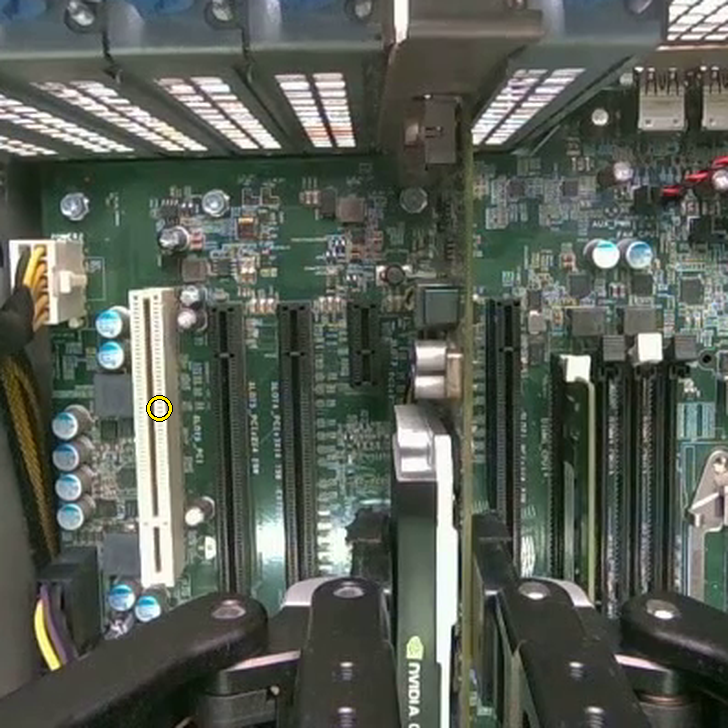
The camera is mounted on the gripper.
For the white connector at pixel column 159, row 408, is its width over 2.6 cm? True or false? False.
